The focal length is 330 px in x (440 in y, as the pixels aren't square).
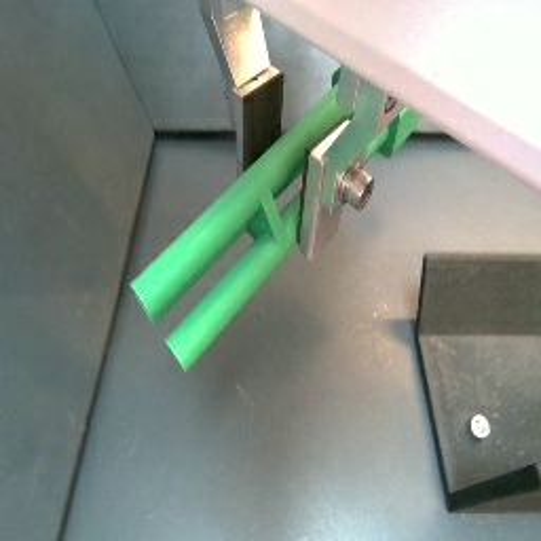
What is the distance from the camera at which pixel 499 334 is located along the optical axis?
0.215m

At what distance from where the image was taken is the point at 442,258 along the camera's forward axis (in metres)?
0.205

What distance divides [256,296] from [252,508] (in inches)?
3.97

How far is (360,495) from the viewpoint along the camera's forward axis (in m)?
0.183

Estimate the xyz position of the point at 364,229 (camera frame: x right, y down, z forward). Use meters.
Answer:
(0.079, -0.026, 0.261)

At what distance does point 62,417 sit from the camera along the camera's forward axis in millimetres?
184

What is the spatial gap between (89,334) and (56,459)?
0.181 ft

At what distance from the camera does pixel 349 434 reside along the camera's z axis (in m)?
0.197

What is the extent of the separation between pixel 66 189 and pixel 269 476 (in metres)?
0.189

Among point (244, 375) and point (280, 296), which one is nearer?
point (244, 375)

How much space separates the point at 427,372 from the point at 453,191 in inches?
5.33

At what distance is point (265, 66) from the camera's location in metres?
0.144

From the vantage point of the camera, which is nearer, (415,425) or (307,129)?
(307,129)

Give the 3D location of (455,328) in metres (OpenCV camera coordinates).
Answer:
(0.125, 0.027, 0.214)

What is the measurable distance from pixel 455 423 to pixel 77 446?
0.218 m

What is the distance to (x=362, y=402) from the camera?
0.205 metres

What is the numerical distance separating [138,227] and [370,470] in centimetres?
21.0

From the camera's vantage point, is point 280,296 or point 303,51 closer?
point 280,296

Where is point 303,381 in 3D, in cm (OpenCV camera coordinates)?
(2.5, 5.2, 21.0)

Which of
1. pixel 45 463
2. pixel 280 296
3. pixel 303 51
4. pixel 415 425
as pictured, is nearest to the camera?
pixel 45 463

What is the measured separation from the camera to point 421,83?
0.064 m

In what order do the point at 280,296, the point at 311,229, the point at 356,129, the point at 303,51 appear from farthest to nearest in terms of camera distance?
1. the point at 303,51
2. the point at 280,296
3. the point at 311,229
4. the point at 356,129

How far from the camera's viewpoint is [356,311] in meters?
0.231
